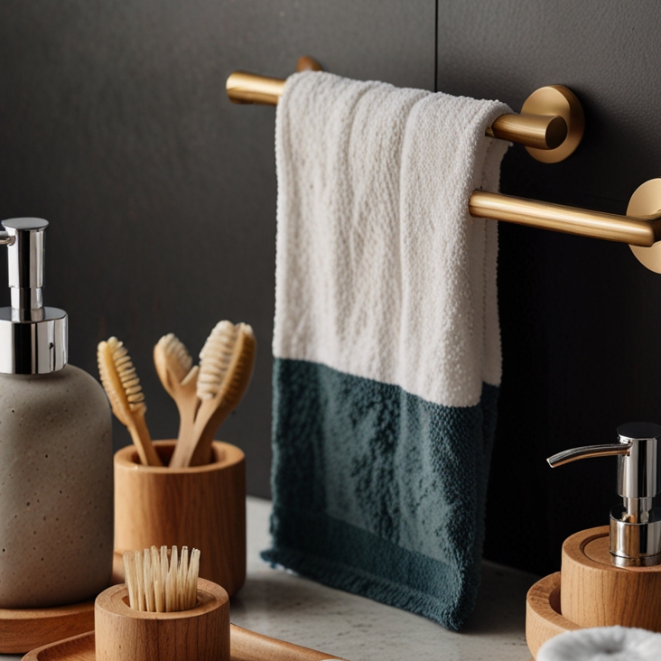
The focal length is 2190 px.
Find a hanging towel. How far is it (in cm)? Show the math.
Pixel: (384, 340)
Edge pixels: (379, 86), (393, 604)
Apparent size = √((393 − 379)² + (604 − 86)²) = 518 px
Physical size ≈ 27.0 cm
Distance = focal length × physical size / apparent size = 2190 × 27.0 / 518 = 114.2 cm
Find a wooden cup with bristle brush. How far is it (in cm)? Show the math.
Pixel: (184, 463)
Edge pixels: (172, 334), (205, 576)
Apparent size = √((205 − 172)² + (576 − 334)²) = 244 px
Physical size ≈ 12.8 cm
Distance = focal length × physical size / apparent size = 2190 × 12.8 / 244 = 114.9 cm
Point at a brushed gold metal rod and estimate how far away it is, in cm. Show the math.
Pixel: (500, 126)
Edge pixels: (226, 85), (566, 134)
Apparent size = √((566 − 226)² + (134 − 85)²) = 344 px
Physical size ≈ 17.1 cm
Distance = focal length × physical size / apparent size = 2190 × 17.1 / 344 = 108.9 cm
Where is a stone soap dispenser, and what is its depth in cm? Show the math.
Pixel: (28, 448)
Edge pixels: (12, 218), (37, 607)
Apparent size = √((37 − 12)² + (607 − 218)²) = 390 px
Physical size ≈ 19.3 cm
Distance = focal length × physical size / apparent size = 2190 × 19.3 / 390 = 108.4 cm
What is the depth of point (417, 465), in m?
1.14
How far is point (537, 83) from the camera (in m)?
1.13
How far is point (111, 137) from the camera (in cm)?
133.3
